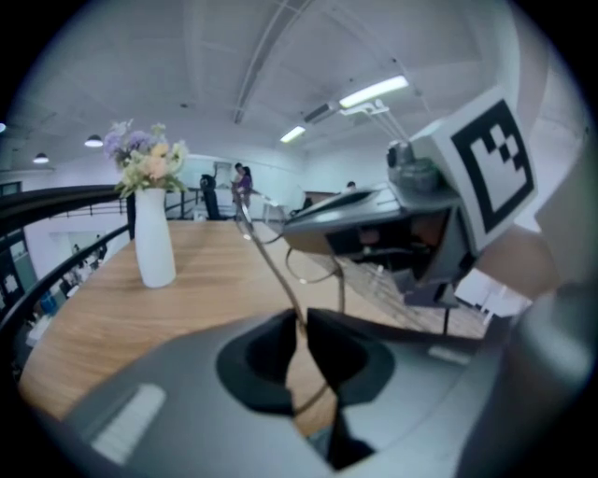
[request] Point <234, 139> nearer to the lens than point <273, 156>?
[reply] yes
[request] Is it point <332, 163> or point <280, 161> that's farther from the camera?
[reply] point <280, 161>
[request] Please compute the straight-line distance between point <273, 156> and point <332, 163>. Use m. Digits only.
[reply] 2.15
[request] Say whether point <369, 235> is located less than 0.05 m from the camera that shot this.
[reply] no
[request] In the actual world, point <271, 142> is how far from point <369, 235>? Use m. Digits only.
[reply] 5.78
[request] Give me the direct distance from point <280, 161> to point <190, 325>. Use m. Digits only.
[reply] 5.63
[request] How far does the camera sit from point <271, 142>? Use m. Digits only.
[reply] 4.50
